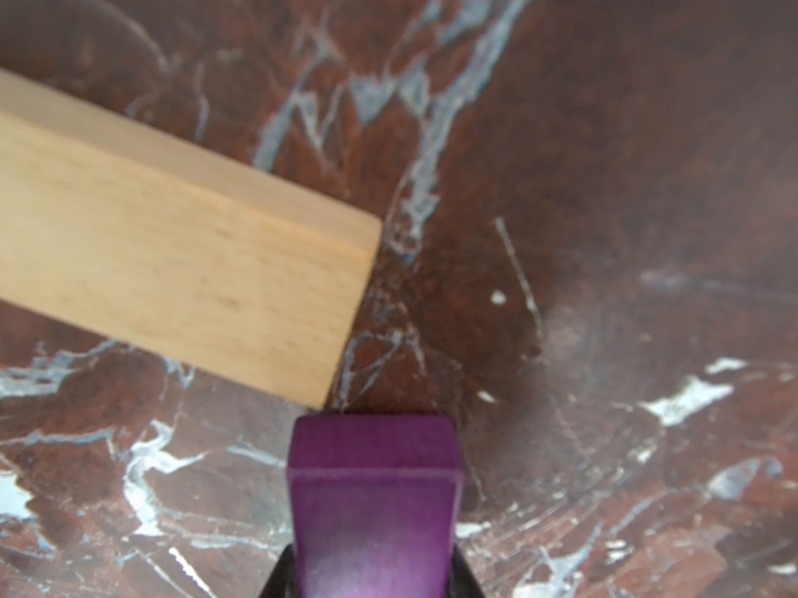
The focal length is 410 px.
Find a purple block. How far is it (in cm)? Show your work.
Position in the image: (375, 474)
Edge pixels: (295, 541), (452, 541)
Span in pixels = 452 - 295 = 157 px
Physical span ~ 2.7 cm
Depth = focal length * physical span / span in pixels = 410 * 2.7 / 157 = 7.1 cm
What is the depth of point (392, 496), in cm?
6.6
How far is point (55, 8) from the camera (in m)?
0.051
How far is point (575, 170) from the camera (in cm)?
5.4
